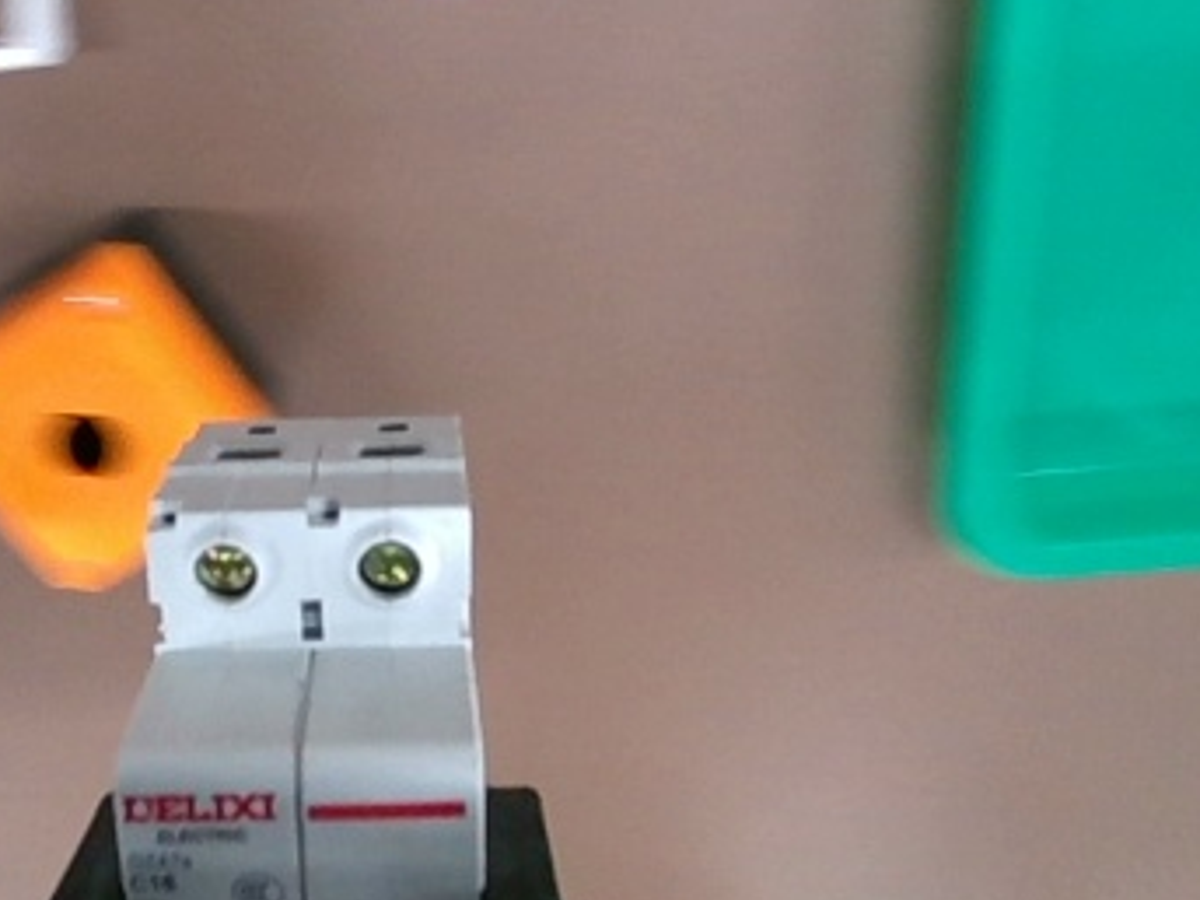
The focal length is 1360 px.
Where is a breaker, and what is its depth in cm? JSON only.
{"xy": [302, 761], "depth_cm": 13.5}
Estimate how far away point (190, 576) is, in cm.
15.3
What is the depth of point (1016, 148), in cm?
39.1
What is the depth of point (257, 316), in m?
0.44
